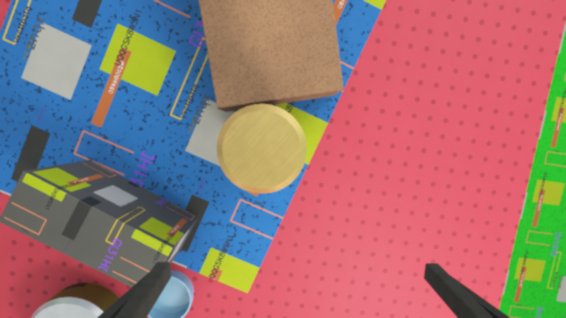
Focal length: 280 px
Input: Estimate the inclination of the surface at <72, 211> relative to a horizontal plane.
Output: 0°
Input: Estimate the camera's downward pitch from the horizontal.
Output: 84°
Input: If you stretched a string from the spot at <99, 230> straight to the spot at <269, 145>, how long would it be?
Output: 158 millimeters
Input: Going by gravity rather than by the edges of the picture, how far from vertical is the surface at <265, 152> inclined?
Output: 90°
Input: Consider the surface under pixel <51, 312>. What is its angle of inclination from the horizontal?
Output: 0°
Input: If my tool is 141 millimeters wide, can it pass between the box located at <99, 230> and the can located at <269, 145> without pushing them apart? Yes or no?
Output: no
